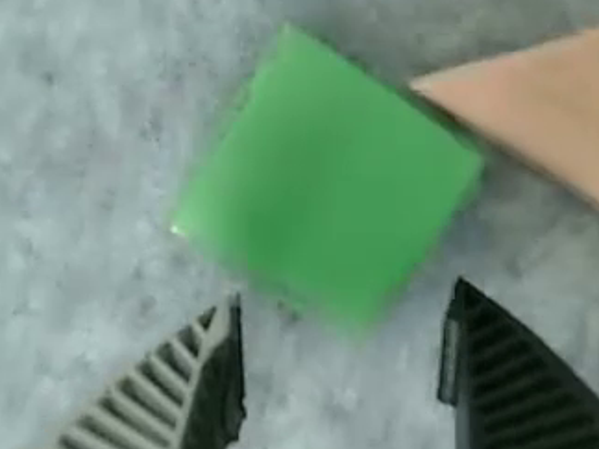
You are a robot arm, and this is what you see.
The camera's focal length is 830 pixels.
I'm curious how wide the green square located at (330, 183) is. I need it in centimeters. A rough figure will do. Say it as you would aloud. Three centimetres.
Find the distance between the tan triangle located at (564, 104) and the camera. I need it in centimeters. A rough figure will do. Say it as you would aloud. Twelve centimetres.
